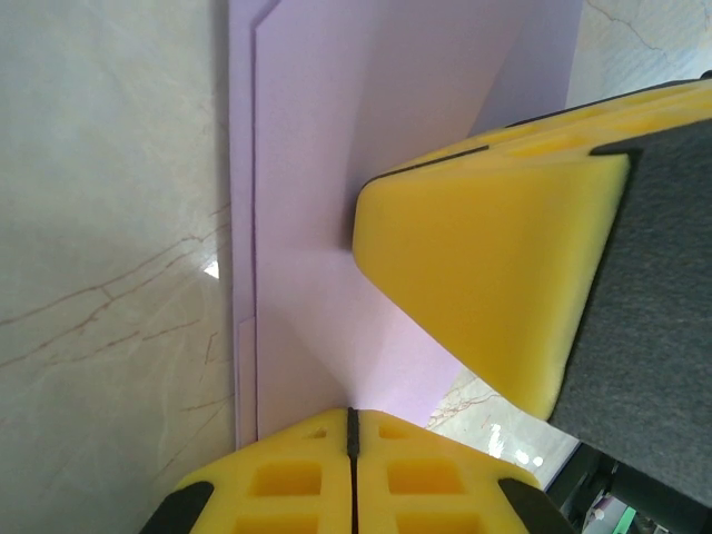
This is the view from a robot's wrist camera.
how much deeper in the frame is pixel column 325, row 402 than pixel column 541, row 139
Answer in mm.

25 mm

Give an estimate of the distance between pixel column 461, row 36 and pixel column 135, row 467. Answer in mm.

91 mm

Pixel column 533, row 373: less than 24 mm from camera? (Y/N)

N

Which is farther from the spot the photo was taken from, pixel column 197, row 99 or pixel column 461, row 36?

pixel column 461, row 36

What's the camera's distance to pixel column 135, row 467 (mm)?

63 mm

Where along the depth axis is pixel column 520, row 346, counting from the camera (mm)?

55 mm

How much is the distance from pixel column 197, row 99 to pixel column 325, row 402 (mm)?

60 mm

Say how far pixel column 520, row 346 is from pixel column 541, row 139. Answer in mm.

30 mm

